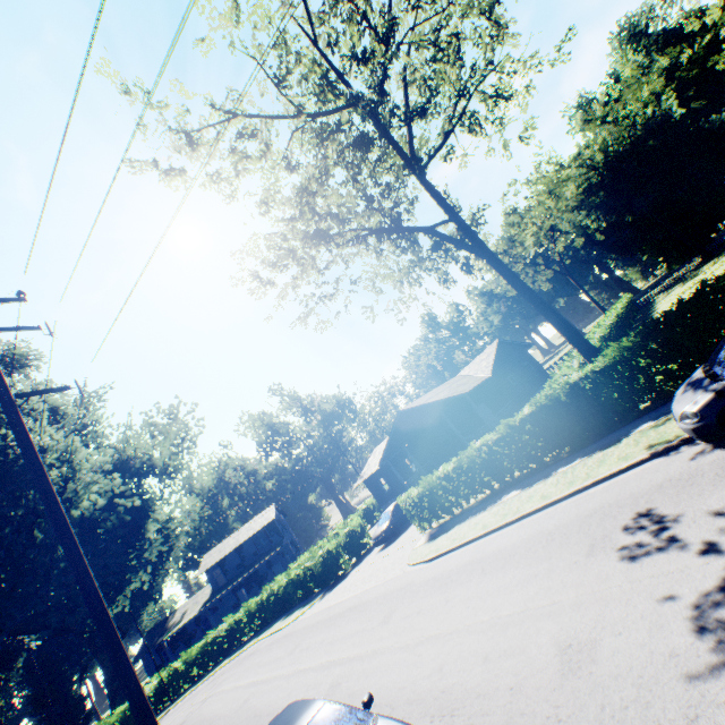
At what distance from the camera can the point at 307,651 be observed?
49.3ft

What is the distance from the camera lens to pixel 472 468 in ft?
54.8

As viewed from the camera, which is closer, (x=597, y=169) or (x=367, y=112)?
(x=367, y=112)

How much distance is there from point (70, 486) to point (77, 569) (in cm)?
1442

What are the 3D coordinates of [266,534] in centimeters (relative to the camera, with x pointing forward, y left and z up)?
(4847, 1280, -2295)

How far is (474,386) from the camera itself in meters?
25.3

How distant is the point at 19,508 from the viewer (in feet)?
49.1

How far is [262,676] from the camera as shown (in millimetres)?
16656

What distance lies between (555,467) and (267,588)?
29.5 m

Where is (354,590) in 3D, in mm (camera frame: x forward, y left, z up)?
(18797, 441, -11836)

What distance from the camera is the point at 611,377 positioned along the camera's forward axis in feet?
40.4

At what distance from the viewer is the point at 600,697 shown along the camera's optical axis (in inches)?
177

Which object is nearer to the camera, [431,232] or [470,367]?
[431,232]

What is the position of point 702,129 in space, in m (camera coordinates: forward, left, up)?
(36.47, -34.25, 23.42)

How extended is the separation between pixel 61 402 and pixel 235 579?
102ft

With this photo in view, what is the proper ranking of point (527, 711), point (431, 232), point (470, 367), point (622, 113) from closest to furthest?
point (527, 711) < point (431, 232) < point (470, 367) < point (622, 113)

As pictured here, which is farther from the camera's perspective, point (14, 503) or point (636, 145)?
point (636, 145)

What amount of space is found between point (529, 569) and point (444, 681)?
302 cm

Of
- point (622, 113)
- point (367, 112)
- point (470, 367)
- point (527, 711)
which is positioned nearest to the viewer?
point (527, 711)

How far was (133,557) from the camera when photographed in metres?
20.8

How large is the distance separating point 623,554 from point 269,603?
101 ft

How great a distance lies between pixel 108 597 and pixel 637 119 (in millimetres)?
61119

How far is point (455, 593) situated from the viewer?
10039 millimetres
